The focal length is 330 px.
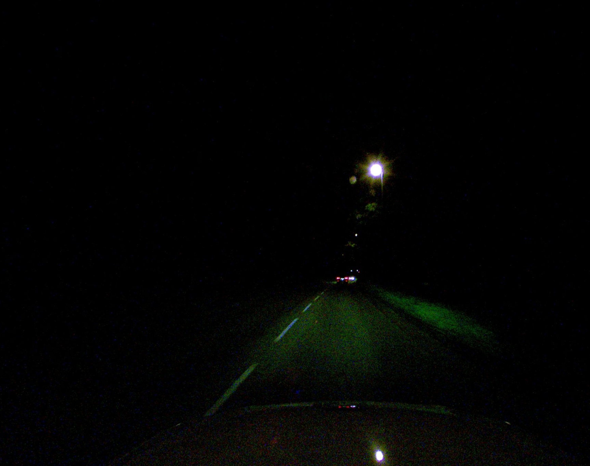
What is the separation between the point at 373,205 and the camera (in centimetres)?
2520

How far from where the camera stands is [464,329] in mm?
5956

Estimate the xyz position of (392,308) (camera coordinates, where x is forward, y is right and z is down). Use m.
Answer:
(13.49, 4.08, 3.10)

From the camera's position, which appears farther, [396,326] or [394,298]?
[394,298]

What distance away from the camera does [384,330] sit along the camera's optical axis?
27.7 ft

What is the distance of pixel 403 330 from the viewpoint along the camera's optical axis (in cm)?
840

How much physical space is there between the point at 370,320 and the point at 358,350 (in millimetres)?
4331

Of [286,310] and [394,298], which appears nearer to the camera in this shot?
[394,298]

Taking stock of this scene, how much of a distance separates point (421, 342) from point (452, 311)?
3.75 ft

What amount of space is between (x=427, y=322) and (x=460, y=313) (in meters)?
1.76

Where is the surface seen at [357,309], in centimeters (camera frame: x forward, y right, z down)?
(1372, 265, 319)

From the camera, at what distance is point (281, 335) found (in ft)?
26.6

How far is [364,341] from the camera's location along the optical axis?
7119mm

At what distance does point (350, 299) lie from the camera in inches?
741

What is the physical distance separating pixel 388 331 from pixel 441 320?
5.13 ft

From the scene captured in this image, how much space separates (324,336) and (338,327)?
1.50m

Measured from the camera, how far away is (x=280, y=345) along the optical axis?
6986 millimetres

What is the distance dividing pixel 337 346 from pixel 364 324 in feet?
10.9

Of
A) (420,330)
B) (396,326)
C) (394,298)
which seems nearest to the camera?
(420,330)

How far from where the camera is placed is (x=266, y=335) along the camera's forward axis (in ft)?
26.8

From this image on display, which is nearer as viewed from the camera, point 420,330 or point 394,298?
point 420,330

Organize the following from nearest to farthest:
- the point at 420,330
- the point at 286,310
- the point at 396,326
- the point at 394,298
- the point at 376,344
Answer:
the point at 376,344 → the point at 420,330 → the point at 396,326 → the point at 394,298 → the point at 286,310

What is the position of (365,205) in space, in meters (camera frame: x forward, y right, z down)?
(27.44, 5.81, -2.28)
